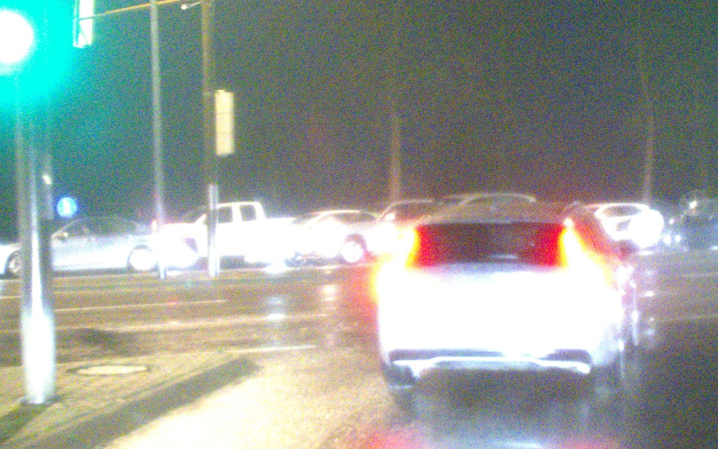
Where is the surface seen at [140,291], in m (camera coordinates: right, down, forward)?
(-3.71, 1.14, 24.59)

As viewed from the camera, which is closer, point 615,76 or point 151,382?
point 151,382

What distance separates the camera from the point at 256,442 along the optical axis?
365 inches

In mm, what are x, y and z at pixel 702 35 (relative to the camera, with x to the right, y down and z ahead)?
(15196, -8327, 64120)

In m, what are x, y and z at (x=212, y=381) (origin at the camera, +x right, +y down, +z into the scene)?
(-1.16, 1.23, 11.41)

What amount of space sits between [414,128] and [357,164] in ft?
46.5

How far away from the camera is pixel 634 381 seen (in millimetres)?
10843

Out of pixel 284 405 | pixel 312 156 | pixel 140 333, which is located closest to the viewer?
pixel 284 405

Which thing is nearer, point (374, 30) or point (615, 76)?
point (374, 30)

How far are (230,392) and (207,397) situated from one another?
513mm

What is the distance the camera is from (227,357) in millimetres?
14240

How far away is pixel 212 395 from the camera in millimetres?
11022

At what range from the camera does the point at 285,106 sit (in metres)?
58.3

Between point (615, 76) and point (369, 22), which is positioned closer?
point (369, 22)

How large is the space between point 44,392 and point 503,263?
3255 mm

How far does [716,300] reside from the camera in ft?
64.9

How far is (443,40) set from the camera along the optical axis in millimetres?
45792

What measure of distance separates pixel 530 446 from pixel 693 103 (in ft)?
143

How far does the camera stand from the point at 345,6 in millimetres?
43851

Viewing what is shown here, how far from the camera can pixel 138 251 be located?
34454 mm

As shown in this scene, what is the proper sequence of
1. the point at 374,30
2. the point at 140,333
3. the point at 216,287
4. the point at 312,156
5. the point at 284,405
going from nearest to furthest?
1. the point at 284,405
2. the point at 140,333
3. the point at 216,287
4. the point at 374,30
5. the point at 312,156

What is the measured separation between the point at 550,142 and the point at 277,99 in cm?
1192

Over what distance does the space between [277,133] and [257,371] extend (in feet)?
152
